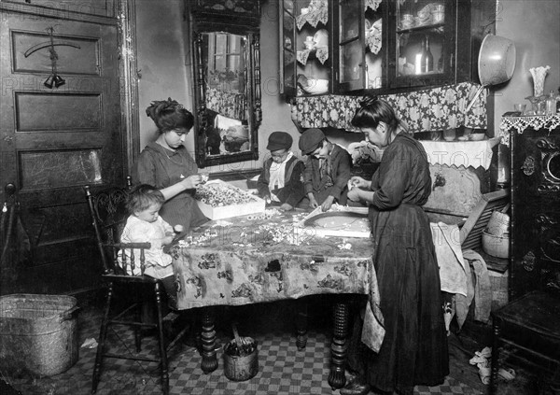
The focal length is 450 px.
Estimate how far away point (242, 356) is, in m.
3.47
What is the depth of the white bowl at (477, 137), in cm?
427.7
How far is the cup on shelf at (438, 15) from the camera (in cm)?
431.2
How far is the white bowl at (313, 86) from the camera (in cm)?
568.0
